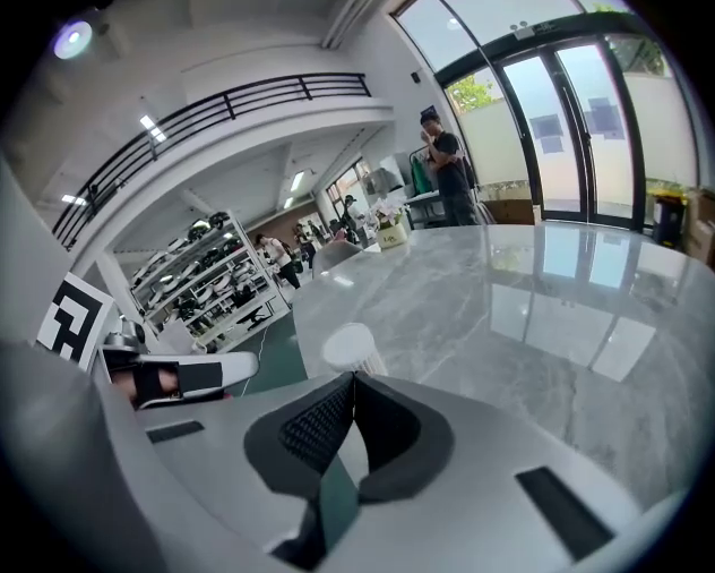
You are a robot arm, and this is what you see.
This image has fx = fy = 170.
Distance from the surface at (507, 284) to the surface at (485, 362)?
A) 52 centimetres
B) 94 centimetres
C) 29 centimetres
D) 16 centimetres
D) 16 centimetres
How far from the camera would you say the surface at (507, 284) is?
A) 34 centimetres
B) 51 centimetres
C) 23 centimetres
C) 23 centimetres
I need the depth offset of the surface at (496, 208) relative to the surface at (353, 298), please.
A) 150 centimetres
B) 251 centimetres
A) 150 centimetres
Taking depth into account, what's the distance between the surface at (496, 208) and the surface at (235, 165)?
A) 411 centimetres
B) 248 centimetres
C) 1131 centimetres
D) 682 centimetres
A) 411 centimetres
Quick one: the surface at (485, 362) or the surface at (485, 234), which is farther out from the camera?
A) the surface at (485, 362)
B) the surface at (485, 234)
B) the surface at (485, 234)
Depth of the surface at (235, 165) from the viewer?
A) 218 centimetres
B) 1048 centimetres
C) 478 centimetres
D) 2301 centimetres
A) 218 centimetres
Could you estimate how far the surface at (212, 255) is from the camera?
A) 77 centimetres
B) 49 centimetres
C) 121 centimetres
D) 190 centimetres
D) 190 centimetres
